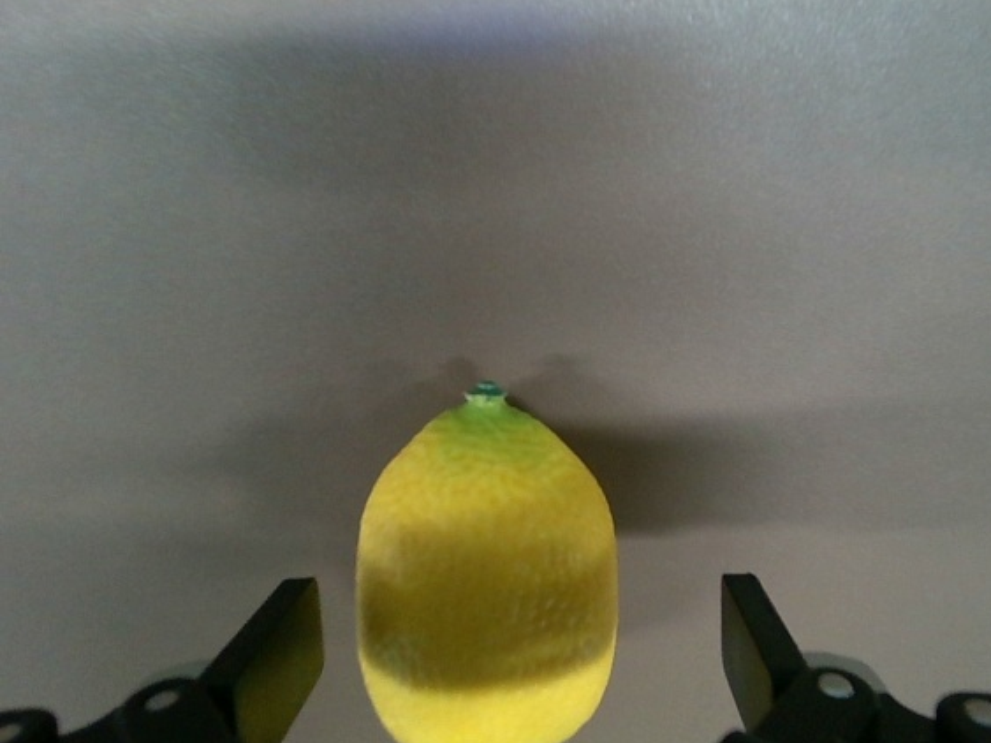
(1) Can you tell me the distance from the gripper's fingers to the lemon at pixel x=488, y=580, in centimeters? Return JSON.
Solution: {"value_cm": 3.6}
